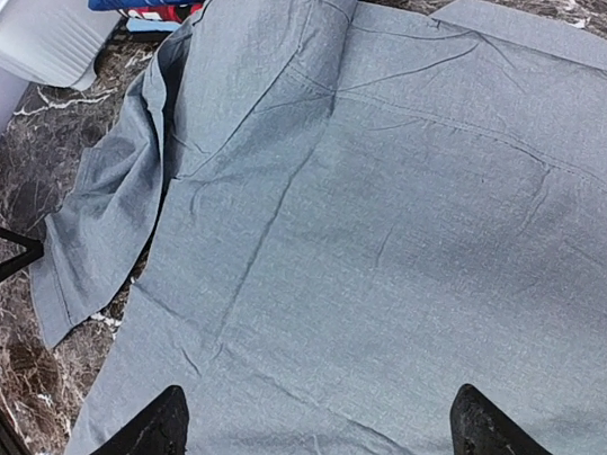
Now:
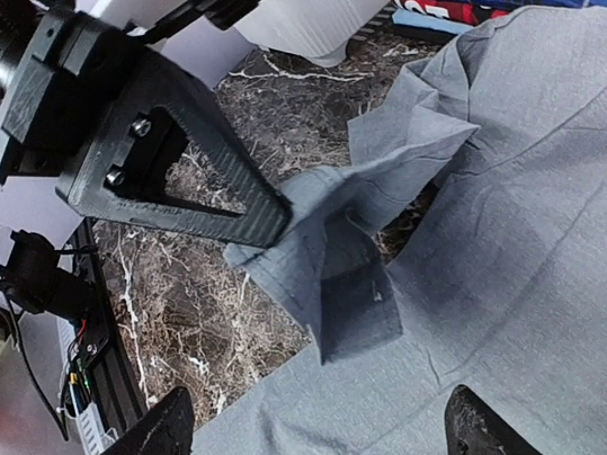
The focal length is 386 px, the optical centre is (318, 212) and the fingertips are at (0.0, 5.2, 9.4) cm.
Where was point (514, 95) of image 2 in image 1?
[209, 90]
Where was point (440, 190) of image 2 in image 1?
[165, 199]
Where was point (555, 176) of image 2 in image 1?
[262, 157]
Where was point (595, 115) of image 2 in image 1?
[284, 90]
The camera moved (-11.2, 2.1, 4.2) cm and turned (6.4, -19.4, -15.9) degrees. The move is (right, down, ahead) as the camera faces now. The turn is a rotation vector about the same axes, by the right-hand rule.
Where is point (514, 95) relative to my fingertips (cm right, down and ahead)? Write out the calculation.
In image 1: (209, 90)
Lens distortion: too large to triangulate
Depth ≈ 26.2 cm
Right of the camera ≈ 15.1 cm
Down from the camera ≈ -9.0 cm
From the fingertips = (right, down, depth) - fingertips = (15.1, -9.0, 26.2) - (0.0, 5.2, 9.4) = (15.1, -14.2, 16.8) cm
Would the fingertips close on that exact spot? no
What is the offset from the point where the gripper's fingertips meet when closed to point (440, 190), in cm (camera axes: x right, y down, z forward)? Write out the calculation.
In image 1: (165, 199)
Lens distortion: too large to triangulate
Depth ≈ 28.8 cm
Right of the camera ≈ 9.4 cm
Down from the camera ≈ -1.7 cm
From the fingertips = (right, down, depth) - fingertips = (9.4, -1.7, 28.8) - (0.0, 5.2, 9.4) = (9.4, -6.9, 19.4) cm
Would the fingertips close on that exact spot? no
